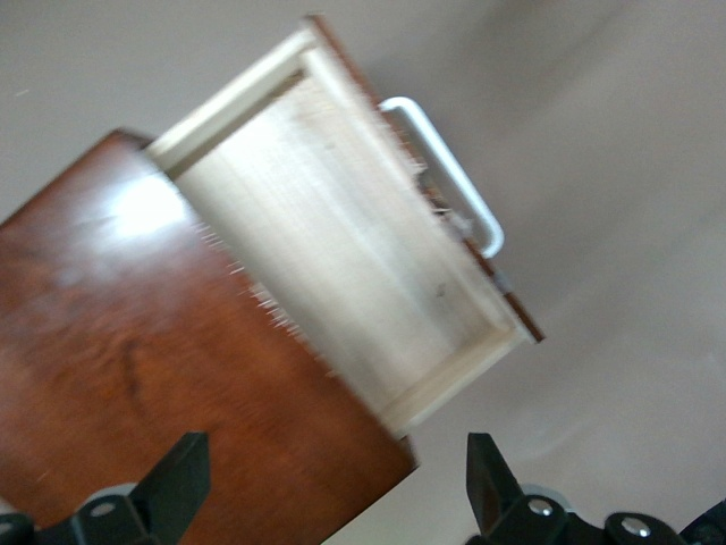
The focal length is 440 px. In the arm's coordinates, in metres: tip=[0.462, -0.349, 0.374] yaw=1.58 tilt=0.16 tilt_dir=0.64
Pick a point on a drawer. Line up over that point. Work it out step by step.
Drawer: pixel (290, 164)
Where the gripper would land: (330, 284)
Offset right in the picture: about -0.032 m
Offset up in the picture: about 0.112 m
Picture right, in the arm's axes = (cos(yaw), sin(yaw)) = (cos(1.58), sin(1.58)) = (-0.009, 1.000)
Picture up, in the arm's axes = (-sin(yaw), cos(yaw)) = (-1.000, -0.009)
Move = offset right * picture right + offset up * picture up = -0.032 * (-0.009, 1.000) + 0.112 * (-1.000, -0.009) = (-0.112, -0.033) m
Goal = tip + move = (0.462, -0.349) + (-0.112, -0.033) = (0.350, -0.382) m
Distance to move = sqrt((-0.112)^2 + (-0.033)^2) = 0.117 m
Already lined up (within 0.02 m)? 0.117 >= 0.02, so no
